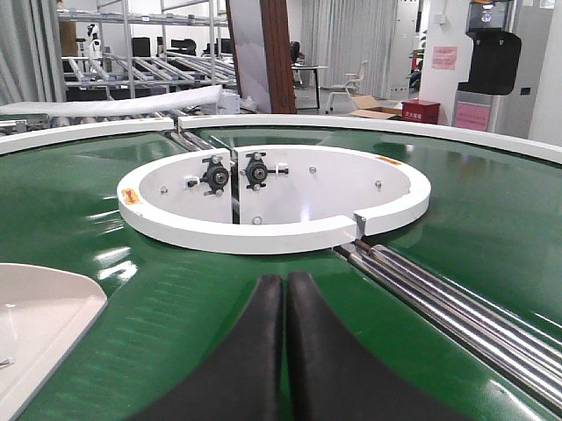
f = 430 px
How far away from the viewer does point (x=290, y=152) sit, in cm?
Point (x=290, y=152) is at a depth of 120.9 centimeters.

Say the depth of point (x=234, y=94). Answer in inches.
The camera sees point (x=234, y=94) at a depth of 84.4 inches.

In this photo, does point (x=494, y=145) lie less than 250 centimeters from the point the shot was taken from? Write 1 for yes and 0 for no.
1

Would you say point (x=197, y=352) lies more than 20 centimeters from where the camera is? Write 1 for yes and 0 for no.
1

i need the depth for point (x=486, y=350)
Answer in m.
In camera coordinates, point (x=486, y=350) has a depth of 0.468 meters.

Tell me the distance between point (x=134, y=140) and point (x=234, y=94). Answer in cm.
The real-world distance between point (x=134, y=140) and point (x=234, y=94) is approximately 84.8 centimeters.

